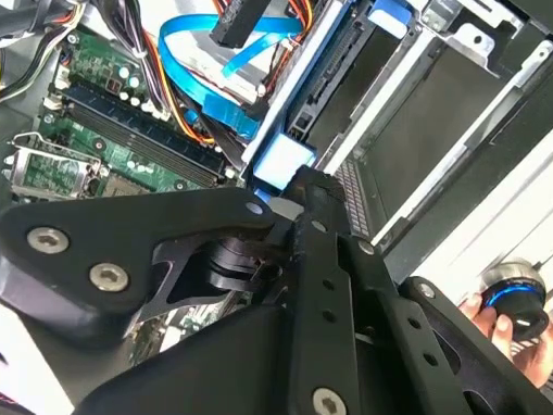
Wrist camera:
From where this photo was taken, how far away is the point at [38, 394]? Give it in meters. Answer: 0.066m
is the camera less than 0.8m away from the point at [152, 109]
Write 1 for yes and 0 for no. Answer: 1
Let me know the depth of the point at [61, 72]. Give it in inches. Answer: 13.1in
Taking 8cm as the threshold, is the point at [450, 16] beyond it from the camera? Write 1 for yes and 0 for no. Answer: 1
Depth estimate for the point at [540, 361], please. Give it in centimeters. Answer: 43.6cm
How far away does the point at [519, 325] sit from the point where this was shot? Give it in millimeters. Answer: 402mm
